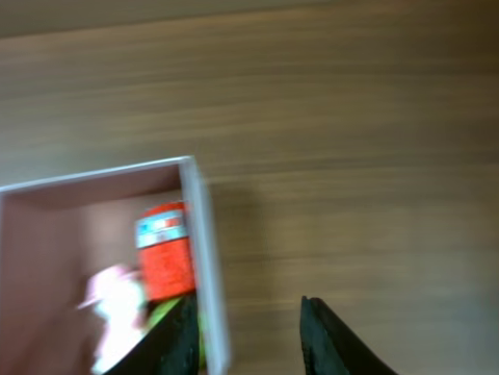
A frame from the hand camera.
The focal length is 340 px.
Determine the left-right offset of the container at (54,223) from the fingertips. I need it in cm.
23.7 centimetres to the left.
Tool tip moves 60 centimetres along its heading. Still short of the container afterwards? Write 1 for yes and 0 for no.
0
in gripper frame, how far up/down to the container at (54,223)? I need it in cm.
12.9 centimetres down.
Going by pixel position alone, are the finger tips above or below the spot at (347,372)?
Above.
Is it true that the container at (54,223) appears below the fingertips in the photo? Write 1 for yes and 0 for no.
0.
